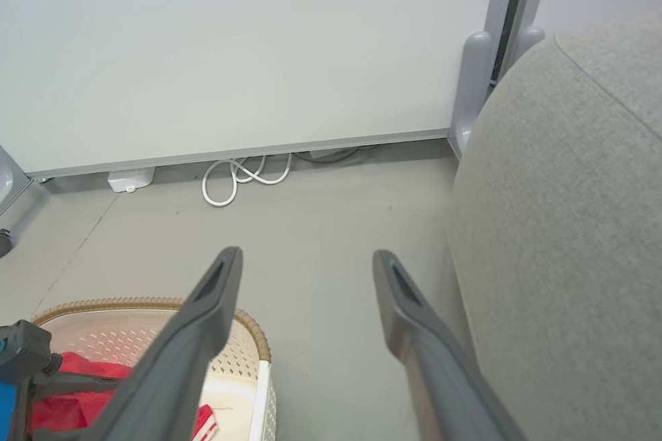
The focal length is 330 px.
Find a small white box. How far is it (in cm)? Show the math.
Position in the image: (130, 181)
Edges: (109, 183), (152, 178)
Apparent size = sqrt((152 - 109)**2 + (183 - 178)**2) = 43 px
True size ~ 9.8 cm
Depth = focal length * true size / apparent size = 330 * 9.8 / 43 = 75.2 cm
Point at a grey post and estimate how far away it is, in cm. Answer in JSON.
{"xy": [471, 82], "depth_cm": 54.6}
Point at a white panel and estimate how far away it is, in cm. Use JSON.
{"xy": [183, 74], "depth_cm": 55.8}
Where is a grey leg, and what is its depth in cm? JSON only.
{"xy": [6, 179], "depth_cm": 70.3}
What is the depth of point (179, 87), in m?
0.575
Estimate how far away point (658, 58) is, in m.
0.171
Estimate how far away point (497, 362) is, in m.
0.246
